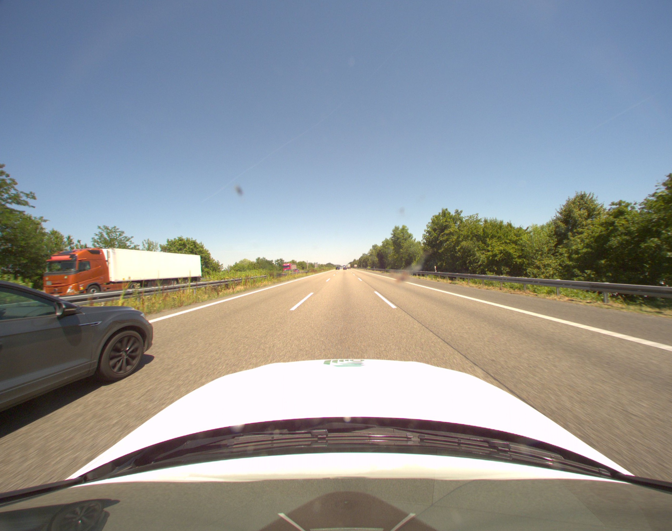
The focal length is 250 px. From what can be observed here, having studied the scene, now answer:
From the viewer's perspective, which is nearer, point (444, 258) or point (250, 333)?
point (250, 333)

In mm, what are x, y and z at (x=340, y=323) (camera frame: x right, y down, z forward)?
(-16, 1558, 6644)

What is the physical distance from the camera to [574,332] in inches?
212

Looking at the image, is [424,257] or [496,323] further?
[424,257]

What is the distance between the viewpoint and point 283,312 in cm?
853

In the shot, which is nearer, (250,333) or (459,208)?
(250,333)

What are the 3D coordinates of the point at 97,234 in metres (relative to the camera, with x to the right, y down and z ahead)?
(-35.35, -4.23, 36.51)

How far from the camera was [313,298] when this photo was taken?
11.9m

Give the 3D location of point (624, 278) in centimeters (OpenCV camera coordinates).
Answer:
(1421, 69, 1261)

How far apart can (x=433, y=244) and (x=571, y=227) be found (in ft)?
50.8

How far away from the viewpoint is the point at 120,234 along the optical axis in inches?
1464

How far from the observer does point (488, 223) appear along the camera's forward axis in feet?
81.2

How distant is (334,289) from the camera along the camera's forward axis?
54.9 feet

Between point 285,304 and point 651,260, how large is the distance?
17.1m

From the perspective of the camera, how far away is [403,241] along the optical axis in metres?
47.8

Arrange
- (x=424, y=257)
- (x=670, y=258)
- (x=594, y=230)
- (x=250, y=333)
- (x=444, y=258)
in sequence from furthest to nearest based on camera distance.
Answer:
(x=424, y=257)
(x=444, y=258)
(x=594, y=230)
(x=670, y=258)
(x=250, y=333)

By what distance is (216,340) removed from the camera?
5.30m

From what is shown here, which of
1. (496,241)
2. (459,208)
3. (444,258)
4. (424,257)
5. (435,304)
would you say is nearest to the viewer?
(435,304)

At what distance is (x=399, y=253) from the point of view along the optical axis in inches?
2038

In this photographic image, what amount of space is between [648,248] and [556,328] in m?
11.3

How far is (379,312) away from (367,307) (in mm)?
1266

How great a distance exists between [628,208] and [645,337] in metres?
15.5

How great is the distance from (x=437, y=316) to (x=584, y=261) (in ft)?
52.5
